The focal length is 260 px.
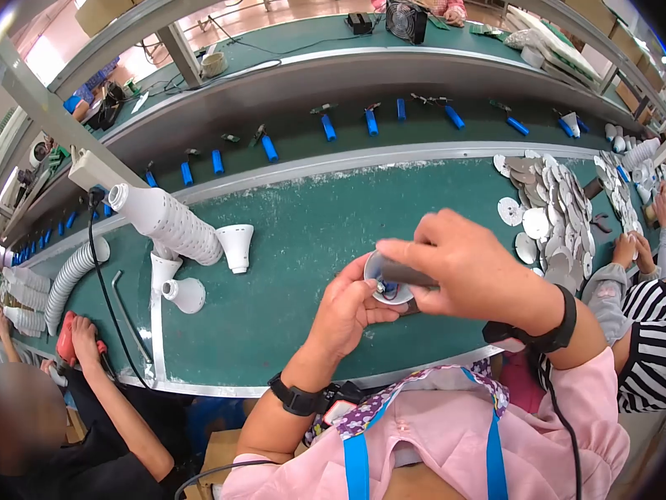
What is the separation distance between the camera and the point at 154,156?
53.1 cm

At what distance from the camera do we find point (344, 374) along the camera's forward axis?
1.186ft

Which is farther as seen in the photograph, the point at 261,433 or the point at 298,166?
the point at 298,166

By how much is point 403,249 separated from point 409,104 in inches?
18.89

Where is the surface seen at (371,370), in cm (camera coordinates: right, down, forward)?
(6.0, 18.4, 36.0)

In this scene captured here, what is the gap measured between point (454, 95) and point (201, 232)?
657 millimetres

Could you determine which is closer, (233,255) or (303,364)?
(303,364)

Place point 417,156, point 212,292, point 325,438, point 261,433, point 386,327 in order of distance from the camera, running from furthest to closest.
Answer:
point 417,156, point 212,292, point 386,327, point 261,433, point 325,438

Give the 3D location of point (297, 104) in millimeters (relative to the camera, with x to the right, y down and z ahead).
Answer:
(-80, -335, 518)

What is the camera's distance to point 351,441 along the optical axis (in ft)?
0.58

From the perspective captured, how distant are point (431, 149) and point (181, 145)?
0.59 m

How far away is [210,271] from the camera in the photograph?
427mm

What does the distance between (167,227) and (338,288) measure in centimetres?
23.5

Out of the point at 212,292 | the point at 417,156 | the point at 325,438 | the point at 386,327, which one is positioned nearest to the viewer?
the point at 325,438

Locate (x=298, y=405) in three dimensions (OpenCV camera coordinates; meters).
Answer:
(-0.038, 0.176, 0.251)

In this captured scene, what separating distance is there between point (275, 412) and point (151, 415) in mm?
584

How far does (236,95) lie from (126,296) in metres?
0.53

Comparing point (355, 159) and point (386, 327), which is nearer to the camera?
point (386, 327)

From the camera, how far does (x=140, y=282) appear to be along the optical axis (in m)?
0.43

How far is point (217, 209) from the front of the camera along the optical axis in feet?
1.53

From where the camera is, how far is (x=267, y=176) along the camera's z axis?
0.48m

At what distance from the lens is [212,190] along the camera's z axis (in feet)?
1.57

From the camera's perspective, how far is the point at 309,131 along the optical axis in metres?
0.53
